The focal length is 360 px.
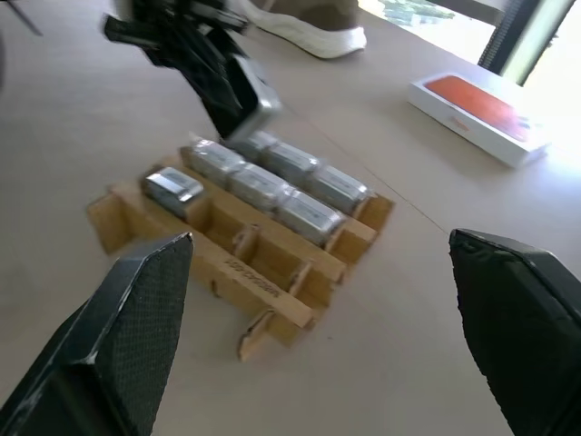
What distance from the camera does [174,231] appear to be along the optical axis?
25.4 cm

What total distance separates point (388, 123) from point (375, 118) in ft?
0.059

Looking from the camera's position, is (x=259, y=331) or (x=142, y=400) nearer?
(x=142, y=400)

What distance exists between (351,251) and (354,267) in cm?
1.6

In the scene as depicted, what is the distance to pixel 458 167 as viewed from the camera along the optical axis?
1.339 feet

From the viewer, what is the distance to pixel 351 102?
47.8 cm

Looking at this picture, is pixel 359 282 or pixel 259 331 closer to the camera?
pixel 259 331

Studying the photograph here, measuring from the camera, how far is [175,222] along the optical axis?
26.4 centimetres

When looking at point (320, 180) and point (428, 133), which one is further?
point (428, 133)

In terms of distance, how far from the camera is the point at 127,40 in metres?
0.231

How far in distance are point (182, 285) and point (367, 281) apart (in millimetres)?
215

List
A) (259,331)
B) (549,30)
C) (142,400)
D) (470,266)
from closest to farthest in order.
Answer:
(142,400), (470,266), (259,331), (549,30)

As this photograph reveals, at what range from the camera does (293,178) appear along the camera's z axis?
0.306m

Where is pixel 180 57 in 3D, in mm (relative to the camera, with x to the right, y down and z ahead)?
(-70, -105, 238)

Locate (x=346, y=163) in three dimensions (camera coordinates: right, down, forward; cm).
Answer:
(6.4, -5.6, 38.7)

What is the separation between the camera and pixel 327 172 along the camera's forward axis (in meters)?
0.305

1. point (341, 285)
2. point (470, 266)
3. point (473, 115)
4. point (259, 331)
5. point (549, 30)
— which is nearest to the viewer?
point (470, 266)

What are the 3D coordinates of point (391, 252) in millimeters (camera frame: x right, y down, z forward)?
(91, 31, 310)

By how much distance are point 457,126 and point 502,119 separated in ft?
0.170

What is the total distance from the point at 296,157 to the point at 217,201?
3.19 inches

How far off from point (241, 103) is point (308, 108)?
23.2cm

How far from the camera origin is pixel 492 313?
78mm

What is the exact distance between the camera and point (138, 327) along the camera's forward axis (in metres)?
0.068
